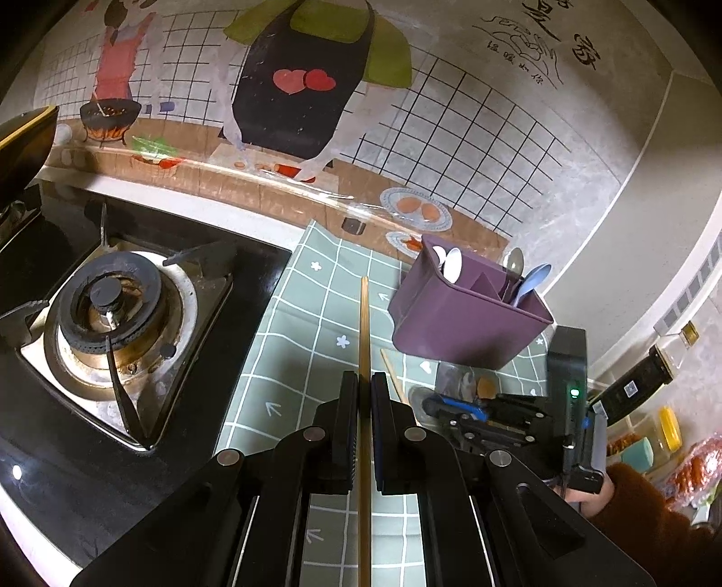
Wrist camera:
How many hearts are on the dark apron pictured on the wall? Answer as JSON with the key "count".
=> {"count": 2}
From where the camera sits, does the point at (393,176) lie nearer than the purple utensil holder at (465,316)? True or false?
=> false
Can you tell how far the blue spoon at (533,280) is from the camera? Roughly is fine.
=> ~0.33 m
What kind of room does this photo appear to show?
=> It shows a kitchen, with a gas stove set into the counter.
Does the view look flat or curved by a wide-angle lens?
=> Curved by a wide-angle lens
